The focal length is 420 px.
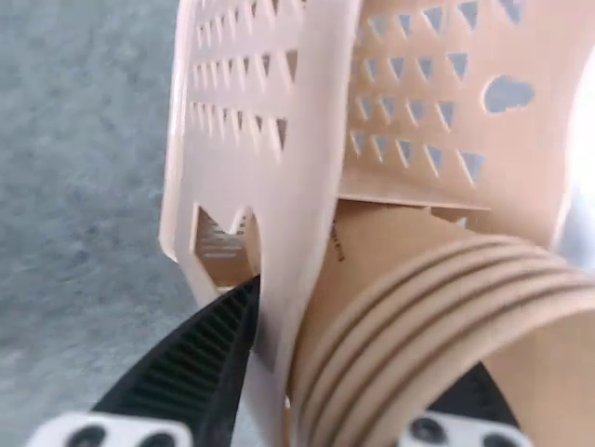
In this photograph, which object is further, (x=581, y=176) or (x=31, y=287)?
(x=581, y=176)

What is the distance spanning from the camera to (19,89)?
0.214m

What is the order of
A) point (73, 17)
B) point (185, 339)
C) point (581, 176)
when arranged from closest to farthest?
point (185, 339) → point (73, 17) → point (581, 176)

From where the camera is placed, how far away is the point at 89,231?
9.72 inches

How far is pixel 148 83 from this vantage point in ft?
0.794

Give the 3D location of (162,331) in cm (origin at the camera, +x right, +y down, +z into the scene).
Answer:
(-9.7, 7.3, 28.4)

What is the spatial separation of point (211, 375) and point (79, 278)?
0.197 m

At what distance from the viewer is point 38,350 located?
0.251m

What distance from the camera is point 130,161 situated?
248 millimetres

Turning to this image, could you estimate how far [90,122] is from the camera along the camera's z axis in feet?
0.764

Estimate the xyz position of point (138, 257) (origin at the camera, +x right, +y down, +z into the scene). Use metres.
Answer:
(-0.105, 0.021, 0.264)

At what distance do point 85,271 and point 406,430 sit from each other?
0.231 m

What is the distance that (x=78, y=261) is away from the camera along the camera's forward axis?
24.8 centimetres

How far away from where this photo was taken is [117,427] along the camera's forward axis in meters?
0.072

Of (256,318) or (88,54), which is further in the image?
(88,54)

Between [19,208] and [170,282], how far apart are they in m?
0.095

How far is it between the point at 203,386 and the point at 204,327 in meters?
0.019
